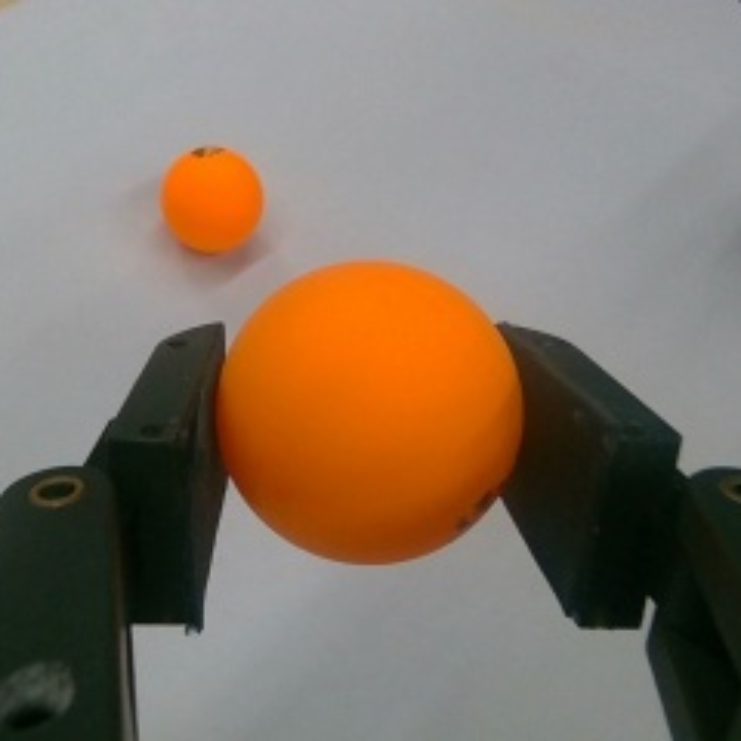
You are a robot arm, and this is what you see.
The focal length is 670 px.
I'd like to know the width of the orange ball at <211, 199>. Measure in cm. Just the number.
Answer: 3.7
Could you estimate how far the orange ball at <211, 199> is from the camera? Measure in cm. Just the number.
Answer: 24.9
